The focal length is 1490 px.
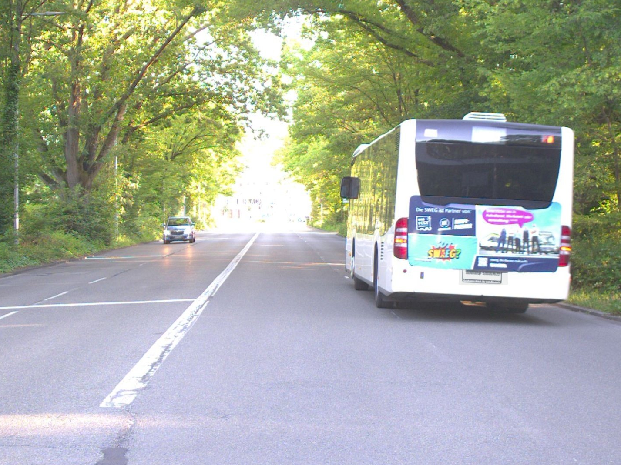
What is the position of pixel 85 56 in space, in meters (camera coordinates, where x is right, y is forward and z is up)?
(-9.51, 62.65, 7.40)

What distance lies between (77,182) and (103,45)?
640cm

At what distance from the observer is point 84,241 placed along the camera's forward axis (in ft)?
188

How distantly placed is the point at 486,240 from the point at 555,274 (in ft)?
3.44

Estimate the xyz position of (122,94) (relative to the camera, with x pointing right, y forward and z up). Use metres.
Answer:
(-8.18, 64.72, 5.98)

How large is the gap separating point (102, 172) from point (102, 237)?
11.1ft

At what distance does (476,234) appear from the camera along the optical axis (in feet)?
67.2

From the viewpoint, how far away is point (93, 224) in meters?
64.5

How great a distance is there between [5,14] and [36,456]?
4303 centimetres

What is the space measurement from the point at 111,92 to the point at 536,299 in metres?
49.6

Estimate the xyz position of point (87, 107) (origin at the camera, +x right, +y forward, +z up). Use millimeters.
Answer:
(-9817, 65256, 5435)

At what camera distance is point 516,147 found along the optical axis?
20489mm

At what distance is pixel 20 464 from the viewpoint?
901cm

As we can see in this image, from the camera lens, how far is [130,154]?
2846 inches

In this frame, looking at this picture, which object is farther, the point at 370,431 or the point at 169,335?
the point at 169,335

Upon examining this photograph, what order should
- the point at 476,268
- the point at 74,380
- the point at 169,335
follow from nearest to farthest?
1. the point at 74,380
2. the point at 169,335
3. the point at 476,268

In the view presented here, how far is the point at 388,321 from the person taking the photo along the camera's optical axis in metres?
21.0

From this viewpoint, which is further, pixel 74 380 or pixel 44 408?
pixel 74 380

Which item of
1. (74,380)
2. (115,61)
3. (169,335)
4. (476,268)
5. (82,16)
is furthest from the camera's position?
(115,61)

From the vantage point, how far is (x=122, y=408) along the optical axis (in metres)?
11.5

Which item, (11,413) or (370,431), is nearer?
(370,431)

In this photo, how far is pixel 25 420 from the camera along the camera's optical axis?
1104 centimetres

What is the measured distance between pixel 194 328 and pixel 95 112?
4912cm
